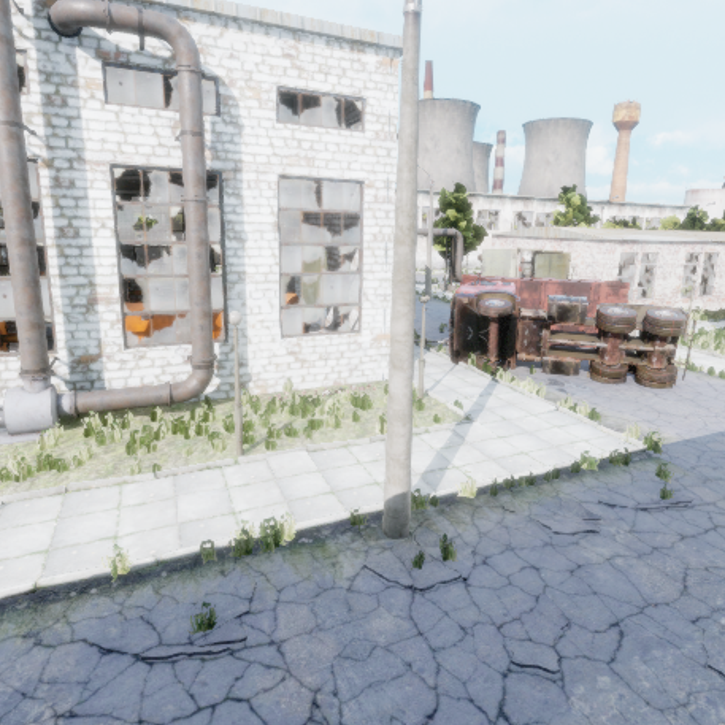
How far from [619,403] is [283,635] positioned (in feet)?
43.5

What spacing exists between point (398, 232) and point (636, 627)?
22.0 feet

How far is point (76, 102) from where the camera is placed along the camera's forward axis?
13038 millimetres

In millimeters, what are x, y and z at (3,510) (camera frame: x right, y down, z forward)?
(-6752, 2743, 10248)

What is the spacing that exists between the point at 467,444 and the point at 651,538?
4787mm

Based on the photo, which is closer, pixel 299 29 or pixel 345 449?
pixel 345 449

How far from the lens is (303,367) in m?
17.2

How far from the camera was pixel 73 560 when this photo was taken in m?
8.78

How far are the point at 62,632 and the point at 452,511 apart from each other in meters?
6.48

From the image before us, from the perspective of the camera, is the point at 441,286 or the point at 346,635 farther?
the point at 441,286

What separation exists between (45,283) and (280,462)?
2216 cm

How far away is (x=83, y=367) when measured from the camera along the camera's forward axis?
1475 centimetres

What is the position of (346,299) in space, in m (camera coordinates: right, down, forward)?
(-0.61, -2.73, 21.24)

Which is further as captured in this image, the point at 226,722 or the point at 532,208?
the point at 532,208

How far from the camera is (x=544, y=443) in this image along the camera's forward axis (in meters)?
13.2

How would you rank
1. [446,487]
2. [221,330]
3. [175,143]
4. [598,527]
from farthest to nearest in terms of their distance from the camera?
[221,330]
[175,143]
[446,487]
[598,527]

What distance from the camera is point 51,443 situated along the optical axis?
12.8m

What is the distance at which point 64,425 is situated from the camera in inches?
560

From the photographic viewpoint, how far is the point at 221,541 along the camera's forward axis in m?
9.01

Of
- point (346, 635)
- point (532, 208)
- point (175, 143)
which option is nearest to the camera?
point (346, 635)

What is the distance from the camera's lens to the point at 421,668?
21.8ft

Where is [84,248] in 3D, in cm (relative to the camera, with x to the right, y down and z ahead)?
(-745, -314, 1398)

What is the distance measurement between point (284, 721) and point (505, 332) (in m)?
15.8
